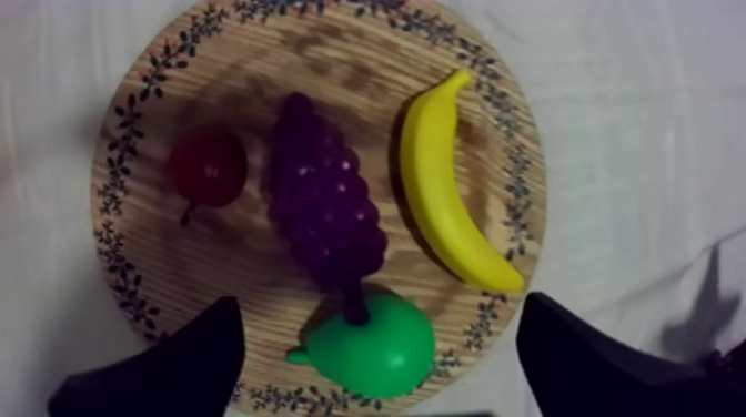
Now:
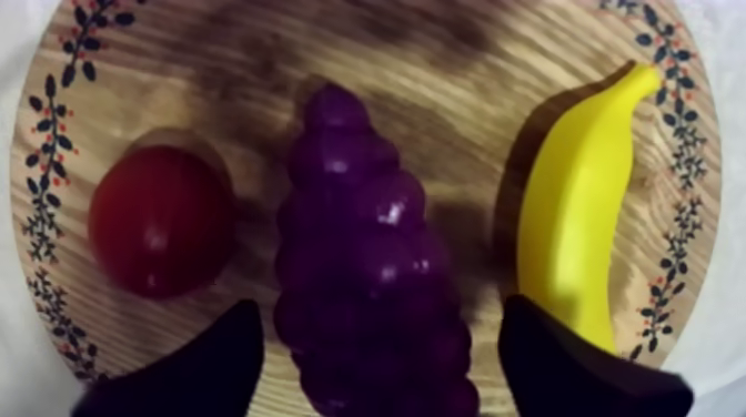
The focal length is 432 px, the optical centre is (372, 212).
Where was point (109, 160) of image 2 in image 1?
[169, 144]
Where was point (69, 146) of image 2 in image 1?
[141, 136]
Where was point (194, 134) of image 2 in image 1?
[220, 128]
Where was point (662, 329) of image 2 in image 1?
[525, 236]
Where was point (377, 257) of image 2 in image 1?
[323, 155]
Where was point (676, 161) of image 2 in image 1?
[498, 122]
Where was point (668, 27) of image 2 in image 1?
[476, 47]
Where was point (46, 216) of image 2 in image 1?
[118, 182]
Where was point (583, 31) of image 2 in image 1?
[424, 58]
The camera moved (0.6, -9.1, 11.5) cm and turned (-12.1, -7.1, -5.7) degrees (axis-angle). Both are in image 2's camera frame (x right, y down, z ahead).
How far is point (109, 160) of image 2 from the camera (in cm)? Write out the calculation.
In image 1: (169, 144)
Lens distortion: too large to triangulate
Depth by eye ≈ 14.1 cm
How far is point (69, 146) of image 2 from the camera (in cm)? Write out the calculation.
In image 1: (141, 136)
Lens distortion: too large to triangulate
Depth by eye ≈ 13.6 cm
